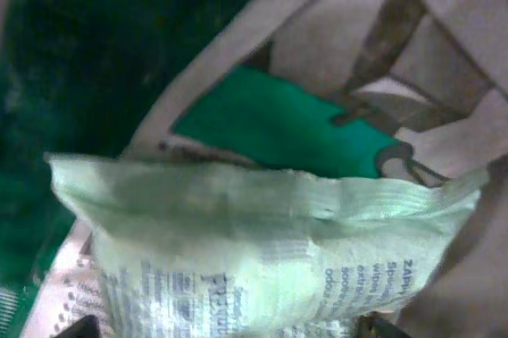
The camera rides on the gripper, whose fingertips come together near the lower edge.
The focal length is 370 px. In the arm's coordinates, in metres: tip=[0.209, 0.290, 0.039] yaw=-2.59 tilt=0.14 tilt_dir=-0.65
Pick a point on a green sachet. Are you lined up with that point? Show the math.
Green sachet: pixel (249, 255)
Where the gripper would land: (228, 335)
Error right in the image ~ 0.005 m
Error up in the image ~ 0.025 m
Image right, in the arm's axes = (cos(yaw), sin(yaw)) = (cos(-2.59), sin(-2.59)) = (-0.852, -0.524)
Image up, in the arm's axes = (-sin(yaw), cos(yaw)) = (0.524, -0.852)
Move = error right * image right + error up * image up = 0.005 * (-0.852, -0.524) + 0.025 * (0.524, -0.852) = (0.009, -0.024) m
Goal = tip + move = (0.209, 0.290) + (0.009, -0.024) = (0.218, 0.266) m
Distance to move = sqrt(0.009**2 + (-0.024)**2) = 0.026 m
Lined up (within 0.02 m)? 0.026 >= 0.02, so no
